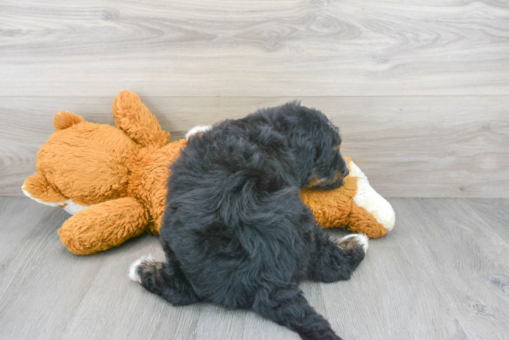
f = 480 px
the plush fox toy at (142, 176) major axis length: 500mm
